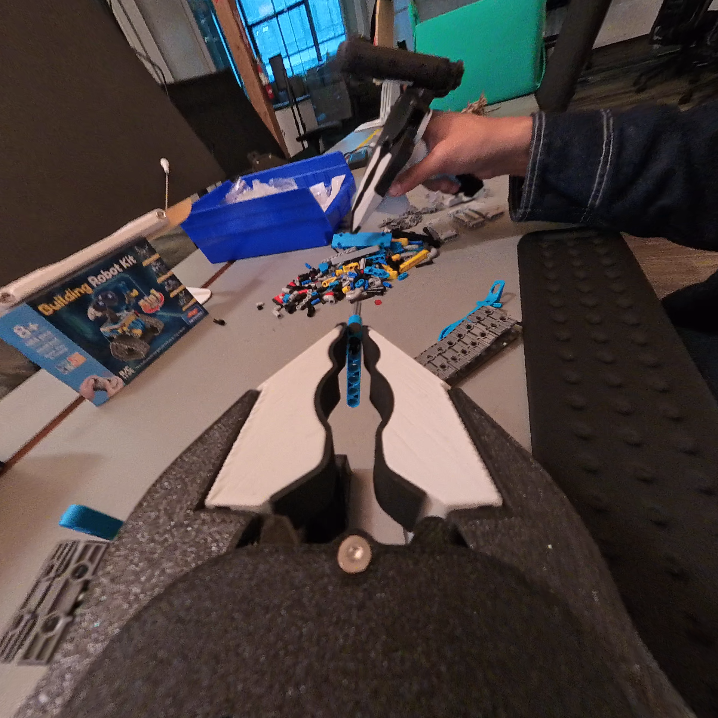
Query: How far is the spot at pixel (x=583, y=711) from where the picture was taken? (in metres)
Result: 0.037 metres.
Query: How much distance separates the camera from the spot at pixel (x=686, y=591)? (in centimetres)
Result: 12.8 centimetres.
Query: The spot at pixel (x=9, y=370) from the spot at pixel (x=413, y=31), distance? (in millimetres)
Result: 3042 millimetres.
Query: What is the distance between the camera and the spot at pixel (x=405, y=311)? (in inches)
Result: 13.7 inches.
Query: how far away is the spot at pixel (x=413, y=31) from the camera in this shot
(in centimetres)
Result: 101.5 centimetres.
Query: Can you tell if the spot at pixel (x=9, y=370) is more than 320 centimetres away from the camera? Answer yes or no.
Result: No.
